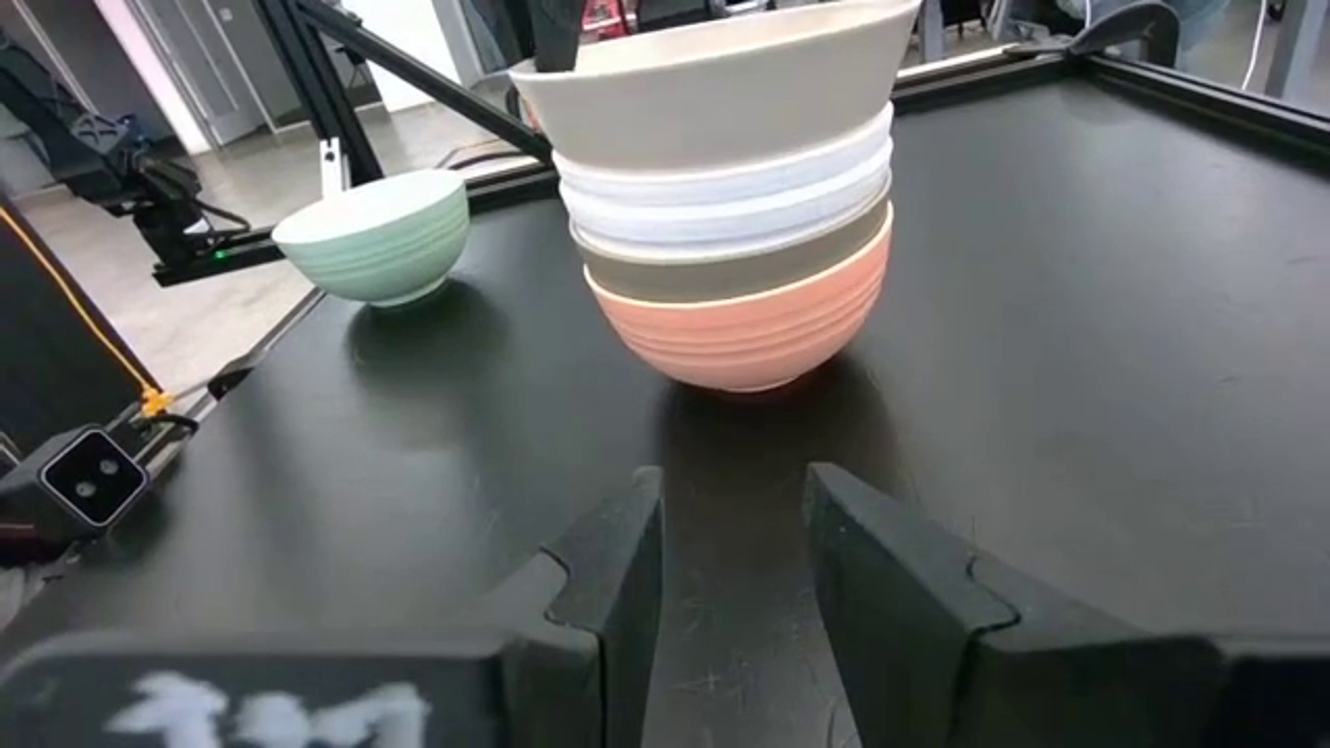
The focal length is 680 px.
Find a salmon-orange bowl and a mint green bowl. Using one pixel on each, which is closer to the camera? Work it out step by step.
Salmon-orange bowl: pixel (740, 343), depth: about 28.0 cm
Mint green bowl: pixel (370, 242), depth: about 47.5 cm
Compare the depths: 28.0 < 47.5
Closer to the camera: salmon-orange bowl
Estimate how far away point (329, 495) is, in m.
0.36
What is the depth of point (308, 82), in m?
0.64
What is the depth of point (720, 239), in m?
0.25
